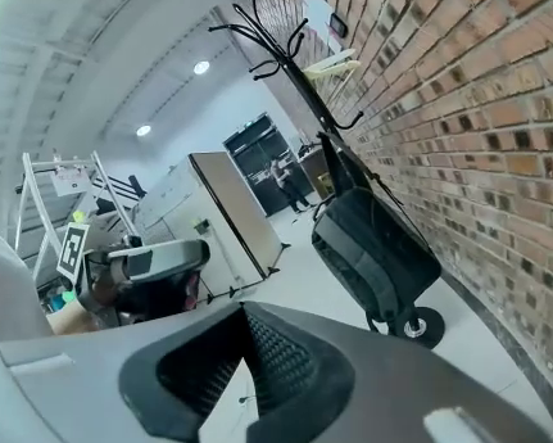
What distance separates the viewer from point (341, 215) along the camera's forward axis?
0.631 m

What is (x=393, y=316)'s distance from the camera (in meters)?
0.559

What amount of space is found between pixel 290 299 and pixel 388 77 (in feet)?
5.790

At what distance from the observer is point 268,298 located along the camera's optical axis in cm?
198.4

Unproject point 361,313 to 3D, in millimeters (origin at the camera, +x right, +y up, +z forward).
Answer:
(568, -609, 1198)

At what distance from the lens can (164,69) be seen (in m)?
4.143

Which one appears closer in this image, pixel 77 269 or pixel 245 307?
pixel 245 307

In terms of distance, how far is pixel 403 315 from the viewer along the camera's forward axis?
3.130ft

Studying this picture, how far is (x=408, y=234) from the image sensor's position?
58.7 centimetres

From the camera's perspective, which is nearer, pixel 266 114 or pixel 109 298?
pixel 109 298

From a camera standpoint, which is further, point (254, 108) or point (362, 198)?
point (254, 108)

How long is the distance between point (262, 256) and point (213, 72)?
6148 millimetres

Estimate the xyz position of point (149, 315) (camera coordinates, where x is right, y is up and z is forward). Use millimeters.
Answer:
(-130, -101, 166)

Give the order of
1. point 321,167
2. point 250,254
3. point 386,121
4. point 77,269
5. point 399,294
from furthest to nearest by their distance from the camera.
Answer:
point 321,167 → point 250,254 → point 386,121 → point 399,294 → point 77,269

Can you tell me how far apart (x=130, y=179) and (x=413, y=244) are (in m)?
6.081

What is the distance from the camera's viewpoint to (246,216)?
2626 mm

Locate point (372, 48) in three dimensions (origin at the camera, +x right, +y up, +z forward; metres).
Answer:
(0.375, 0.620, 0.532)

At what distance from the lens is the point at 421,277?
1.804 ft

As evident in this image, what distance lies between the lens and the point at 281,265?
2.629 meters

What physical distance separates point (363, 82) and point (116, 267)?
3.610 feet

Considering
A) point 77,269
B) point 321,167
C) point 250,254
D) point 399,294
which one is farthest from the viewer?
point 321,167

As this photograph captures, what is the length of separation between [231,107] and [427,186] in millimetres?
6113

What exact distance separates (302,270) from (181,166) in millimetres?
1881
